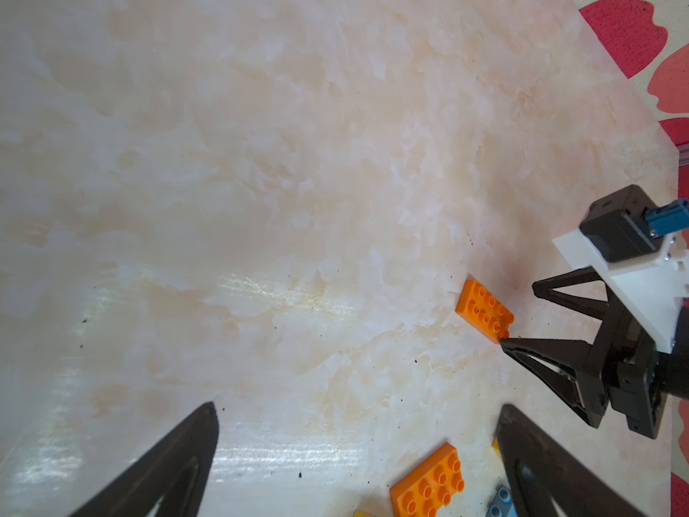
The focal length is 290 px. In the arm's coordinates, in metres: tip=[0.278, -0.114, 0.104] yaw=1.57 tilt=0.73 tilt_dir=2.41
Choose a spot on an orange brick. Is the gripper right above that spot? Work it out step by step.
Orange brick: pixel (427, 489)
Spot straight below the gripper: (277, 348)
Gap right in the image ≈ 0.110 m
Gap up in the image ≈ -0.109 m
Image right, in the arm's axes = (cos(yaw), sin(yaw)) = (cos(1.57), sin(1.57)) = (0.001, 1.000)
Image up, in the arm's axes = (-sin(yaw), cos(yaw)) = (-1.000, 0.001)
Move = gap right × image right + gap up × image up = 0.110 × (0.001, 1.000) + (-0.109) × (-1.000, 0.001) = (0.109, 0.110) m
New position = tip + move = (0.278, -0.114) + (0.109, 0.110) = (0.387, -0.004) m
Distance to move = √(0.109² + 0.110²) = 0.155 m
Lined up (within 0.02 m)? 0.155 ≥ 0.02, so no
